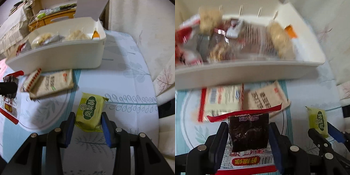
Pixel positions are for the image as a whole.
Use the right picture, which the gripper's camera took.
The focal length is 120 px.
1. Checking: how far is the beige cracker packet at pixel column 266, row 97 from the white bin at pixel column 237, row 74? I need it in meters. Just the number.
0.071
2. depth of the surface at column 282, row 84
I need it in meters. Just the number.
0.263
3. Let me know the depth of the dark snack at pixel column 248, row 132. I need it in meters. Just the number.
0.107
